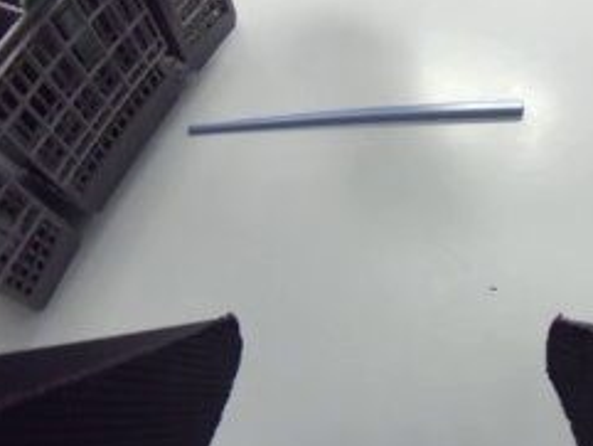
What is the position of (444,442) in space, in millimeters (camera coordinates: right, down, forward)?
(59, 93, 215)

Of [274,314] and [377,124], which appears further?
[377,124]

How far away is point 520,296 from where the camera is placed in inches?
9.16

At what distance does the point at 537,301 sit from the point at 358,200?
0.318ft

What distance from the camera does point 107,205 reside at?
0.292m

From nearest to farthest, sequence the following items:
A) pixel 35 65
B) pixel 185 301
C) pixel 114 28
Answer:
pixel 35 65, pixel 114 28, pixel 185 301

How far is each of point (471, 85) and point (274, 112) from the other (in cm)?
10.7

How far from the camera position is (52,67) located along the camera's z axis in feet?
0.701

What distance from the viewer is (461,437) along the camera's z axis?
0.704ft

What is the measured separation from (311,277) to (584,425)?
0.176 metres

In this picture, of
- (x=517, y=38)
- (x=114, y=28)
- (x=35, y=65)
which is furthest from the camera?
(x=517, y=38)

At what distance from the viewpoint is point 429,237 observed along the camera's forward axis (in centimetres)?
25.2

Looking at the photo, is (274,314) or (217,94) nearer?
(274,314)

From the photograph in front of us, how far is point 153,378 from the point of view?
7.9 centimetres

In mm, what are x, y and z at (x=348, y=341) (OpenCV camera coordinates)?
(22, 52, 240)

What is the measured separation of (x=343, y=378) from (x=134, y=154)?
162 millimetres

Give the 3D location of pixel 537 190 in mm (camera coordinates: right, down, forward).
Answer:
(116, -15, 250)

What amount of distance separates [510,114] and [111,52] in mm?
200

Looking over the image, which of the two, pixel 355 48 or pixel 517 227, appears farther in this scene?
pixel 355 48

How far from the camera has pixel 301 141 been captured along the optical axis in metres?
0.285

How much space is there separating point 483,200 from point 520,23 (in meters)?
0.120

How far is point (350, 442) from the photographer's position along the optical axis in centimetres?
22.3

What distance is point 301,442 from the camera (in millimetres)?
227
